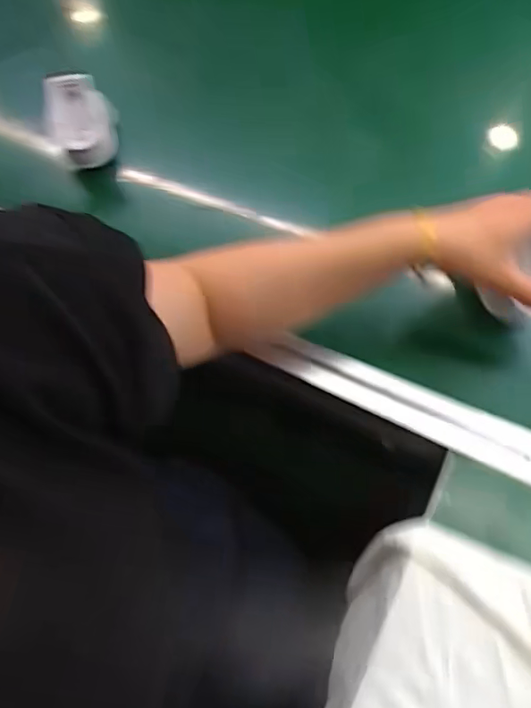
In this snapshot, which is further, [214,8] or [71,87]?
[214,8]

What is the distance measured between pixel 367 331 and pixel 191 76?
1.227m

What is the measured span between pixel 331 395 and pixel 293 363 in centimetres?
4.8

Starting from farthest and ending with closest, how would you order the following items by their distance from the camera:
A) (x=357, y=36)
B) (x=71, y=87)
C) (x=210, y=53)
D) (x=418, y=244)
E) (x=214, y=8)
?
(x=210, y=53) > (x=214, y=8) > (x=357, y=36) > (x=71, y=87) > (x=418, y=244)

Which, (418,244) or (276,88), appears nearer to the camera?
(418,244)

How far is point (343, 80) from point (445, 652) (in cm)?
113.9

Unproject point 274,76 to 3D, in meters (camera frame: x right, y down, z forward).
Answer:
(0.023, -0.686, 1.298)

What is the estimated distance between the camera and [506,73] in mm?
955

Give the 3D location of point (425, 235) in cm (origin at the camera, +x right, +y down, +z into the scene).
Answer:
(13.5, -10.0, 44.3)

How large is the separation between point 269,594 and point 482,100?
0.989 m

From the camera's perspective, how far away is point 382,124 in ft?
3.892

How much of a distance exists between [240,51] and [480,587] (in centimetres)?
136.6

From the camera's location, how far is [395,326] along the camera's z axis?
0.555 m

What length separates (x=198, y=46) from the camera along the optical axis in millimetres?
1395

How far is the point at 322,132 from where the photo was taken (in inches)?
50.89

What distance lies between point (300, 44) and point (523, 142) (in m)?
0.529

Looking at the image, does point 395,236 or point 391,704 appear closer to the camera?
point 391,704

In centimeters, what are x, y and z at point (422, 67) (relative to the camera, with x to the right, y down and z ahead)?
(30.1, -54.9, 100.8)

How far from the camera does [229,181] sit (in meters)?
1.676

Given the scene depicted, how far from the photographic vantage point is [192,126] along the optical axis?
1.675 meters

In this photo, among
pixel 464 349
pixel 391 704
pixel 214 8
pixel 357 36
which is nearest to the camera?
pixel 391 704

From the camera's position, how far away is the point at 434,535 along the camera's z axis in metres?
0.422

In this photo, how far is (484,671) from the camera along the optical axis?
376 mm
